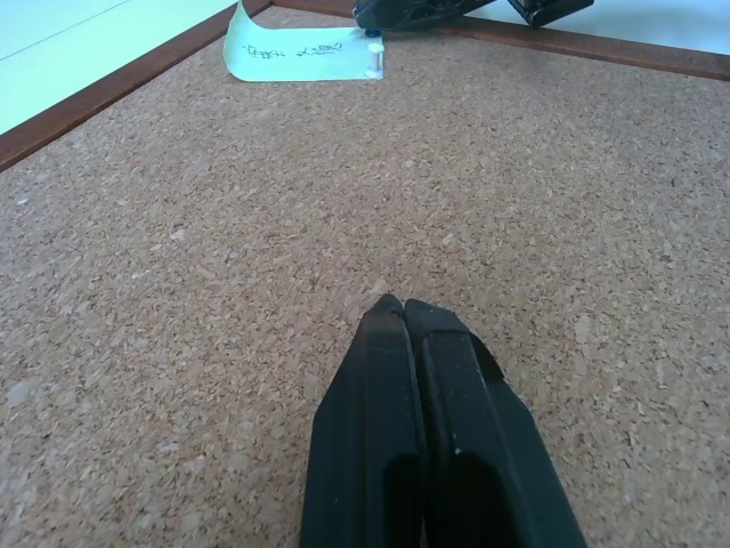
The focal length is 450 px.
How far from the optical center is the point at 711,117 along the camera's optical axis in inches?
6.38

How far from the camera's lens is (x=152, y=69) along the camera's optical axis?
7.87 inches

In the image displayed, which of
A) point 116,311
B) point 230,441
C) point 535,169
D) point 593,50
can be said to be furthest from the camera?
point 593,50

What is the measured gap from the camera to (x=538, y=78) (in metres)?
0.184

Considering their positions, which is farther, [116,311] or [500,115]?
[500,115]

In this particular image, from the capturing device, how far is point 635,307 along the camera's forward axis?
0.365ft

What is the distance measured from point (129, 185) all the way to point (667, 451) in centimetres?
16.4

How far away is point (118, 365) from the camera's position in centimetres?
10.4

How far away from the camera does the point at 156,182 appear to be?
0.148 meters

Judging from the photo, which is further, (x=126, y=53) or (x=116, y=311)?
(x=126, y=53)

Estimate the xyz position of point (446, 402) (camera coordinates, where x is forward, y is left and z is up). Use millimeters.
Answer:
(63, -11, -18)

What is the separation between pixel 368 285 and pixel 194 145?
0.298 feet

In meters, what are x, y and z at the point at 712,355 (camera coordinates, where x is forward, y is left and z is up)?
(0.103, -0.080, -0.018)

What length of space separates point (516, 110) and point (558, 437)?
12.5 centimetres

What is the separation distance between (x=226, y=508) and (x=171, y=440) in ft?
0.063

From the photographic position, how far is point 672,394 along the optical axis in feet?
0.318

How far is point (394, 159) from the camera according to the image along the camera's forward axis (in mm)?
152

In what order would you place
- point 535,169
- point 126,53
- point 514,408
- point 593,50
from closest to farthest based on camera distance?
point 514,408 → point 535,169 → point 593,50 → point 126,53

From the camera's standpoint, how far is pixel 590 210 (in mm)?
133

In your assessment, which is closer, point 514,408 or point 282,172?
point 514,408

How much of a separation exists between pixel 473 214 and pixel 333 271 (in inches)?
1.81

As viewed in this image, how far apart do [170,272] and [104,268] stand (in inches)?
0.77

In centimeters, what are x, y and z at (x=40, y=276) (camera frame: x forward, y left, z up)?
(12.3, 9.0, 0.0)
